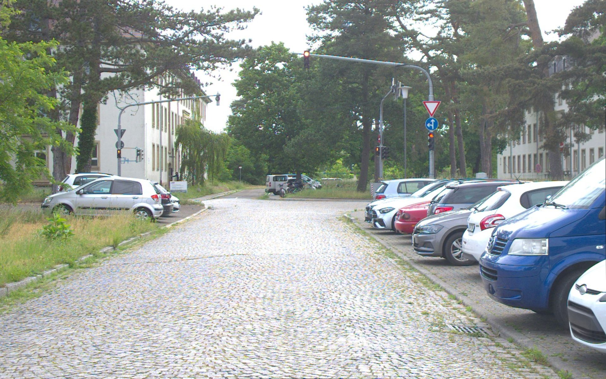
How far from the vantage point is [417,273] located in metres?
18.4

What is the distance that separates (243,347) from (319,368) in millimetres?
1173

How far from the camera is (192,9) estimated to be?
58458mm

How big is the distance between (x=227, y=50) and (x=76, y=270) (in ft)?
115

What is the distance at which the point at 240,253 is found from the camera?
847 inches

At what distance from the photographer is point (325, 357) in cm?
946

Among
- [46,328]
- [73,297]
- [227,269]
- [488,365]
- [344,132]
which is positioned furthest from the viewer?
[344,132]

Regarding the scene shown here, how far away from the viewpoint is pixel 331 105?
78.7 m

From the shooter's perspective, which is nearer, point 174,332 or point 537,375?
point 537,375

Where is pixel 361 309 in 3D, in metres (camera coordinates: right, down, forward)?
(0.71, 1.44, 12.61)

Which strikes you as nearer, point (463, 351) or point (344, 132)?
point (463, 351)

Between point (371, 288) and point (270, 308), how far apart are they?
109 inches

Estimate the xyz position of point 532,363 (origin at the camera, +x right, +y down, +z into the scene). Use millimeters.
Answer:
(2069, 1578, 9656)

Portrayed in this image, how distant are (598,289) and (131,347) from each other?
161 inches

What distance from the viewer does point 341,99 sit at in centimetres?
7571

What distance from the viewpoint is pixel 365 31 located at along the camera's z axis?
250ft

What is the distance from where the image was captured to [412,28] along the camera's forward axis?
254ft

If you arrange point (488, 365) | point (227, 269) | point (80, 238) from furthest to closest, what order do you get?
point (80, 238) > point (227, 269) > point (488, 365)

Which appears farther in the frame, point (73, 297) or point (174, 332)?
point (73, 297)

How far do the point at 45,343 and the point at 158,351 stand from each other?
132cm

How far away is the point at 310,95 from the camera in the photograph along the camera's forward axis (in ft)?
253

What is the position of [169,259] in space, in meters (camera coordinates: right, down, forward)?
(-2.46, 1.37, 20.19)

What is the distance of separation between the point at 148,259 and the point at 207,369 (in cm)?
1207
